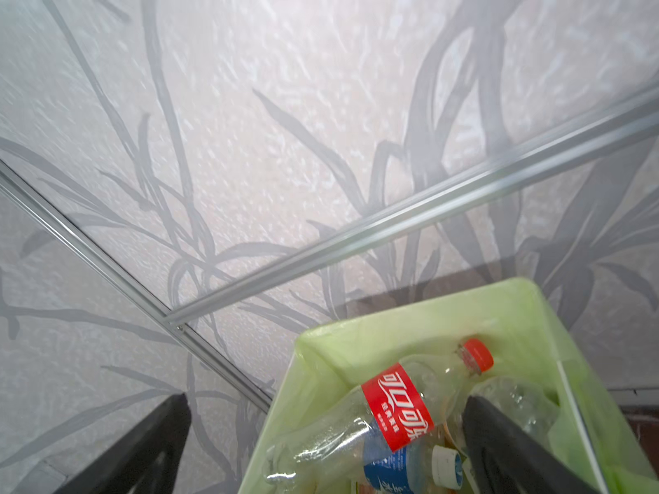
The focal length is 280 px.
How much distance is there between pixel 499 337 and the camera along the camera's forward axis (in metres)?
0.296

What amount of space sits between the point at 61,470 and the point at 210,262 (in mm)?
444

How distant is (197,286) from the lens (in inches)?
23.72

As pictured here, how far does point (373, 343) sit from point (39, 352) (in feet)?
2.095

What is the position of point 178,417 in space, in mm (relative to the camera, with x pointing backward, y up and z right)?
(-86, -50, -48)

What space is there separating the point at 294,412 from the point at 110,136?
0.470m

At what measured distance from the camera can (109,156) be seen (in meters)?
0.450

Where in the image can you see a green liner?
[536,325]

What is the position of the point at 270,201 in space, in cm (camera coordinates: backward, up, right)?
(-41.5, 6.3, -8.9)

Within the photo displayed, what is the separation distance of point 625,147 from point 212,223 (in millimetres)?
522

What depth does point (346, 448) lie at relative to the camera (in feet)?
0.948

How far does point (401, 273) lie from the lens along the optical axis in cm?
42.4

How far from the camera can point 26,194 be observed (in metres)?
0.551

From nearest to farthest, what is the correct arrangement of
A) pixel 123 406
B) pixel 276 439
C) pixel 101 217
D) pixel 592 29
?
pixel 592 29, pixel 276 439, pixel 101 217, pixel 123 406

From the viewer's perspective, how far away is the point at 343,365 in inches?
16.80

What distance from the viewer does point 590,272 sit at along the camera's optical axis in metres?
0.342

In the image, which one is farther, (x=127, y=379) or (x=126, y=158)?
(x=127, y=379)

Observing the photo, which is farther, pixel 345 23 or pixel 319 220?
pixel 319 220
